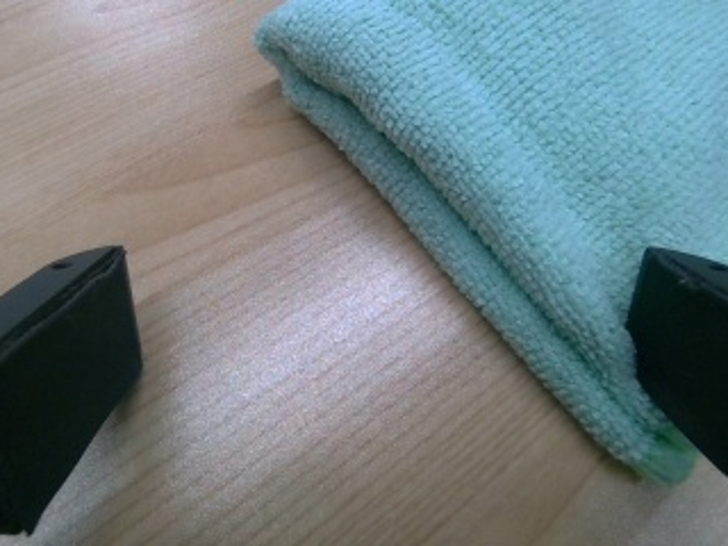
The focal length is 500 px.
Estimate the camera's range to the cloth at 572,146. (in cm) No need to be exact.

9

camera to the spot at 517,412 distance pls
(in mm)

96

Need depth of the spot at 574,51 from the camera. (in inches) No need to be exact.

4

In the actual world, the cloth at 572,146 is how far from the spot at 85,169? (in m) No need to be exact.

0.10

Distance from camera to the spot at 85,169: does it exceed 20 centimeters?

no

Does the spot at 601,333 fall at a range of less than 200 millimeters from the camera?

yes

